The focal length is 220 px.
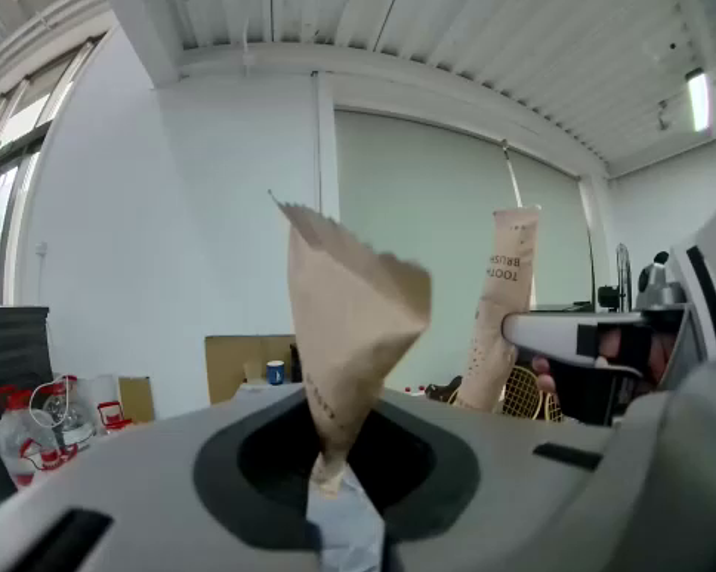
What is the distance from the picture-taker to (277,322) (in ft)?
3.409

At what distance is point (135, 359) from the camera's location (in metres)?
0.796

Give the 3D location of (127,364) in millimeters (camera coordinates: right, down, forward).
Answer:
(-1187, 436, 779)

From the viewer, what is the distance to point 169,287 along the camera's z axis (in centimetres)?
88.0

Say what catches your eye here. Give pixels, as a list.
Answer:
- creased paper packet [348,330]

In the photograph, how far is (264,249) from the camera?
1040 mm

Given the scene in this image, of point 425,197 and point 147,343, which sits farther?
point 425,197

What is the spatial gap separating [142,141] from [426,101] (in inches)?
81.31

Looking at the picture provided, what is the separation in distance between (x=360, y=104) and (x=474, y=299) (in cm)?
168.0

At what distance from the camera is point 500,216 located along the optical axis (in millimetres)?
185

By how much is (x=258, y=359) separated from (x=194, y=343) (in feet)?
1.109

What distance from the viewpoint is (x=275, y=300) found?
1.044 m

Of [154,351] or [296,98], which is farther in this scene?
[296,98]

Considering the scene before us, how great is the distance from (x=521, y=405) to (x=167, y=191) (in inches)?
91.60

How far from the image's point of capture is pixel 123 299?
79.3cm

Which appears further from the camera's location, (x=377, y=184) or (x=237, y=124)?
(x=377, y=184)

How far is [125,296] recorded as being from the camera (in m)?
0.797

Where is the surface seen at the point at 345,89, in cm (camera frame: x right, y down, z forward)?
(-5.0, -140.6, 127.0)
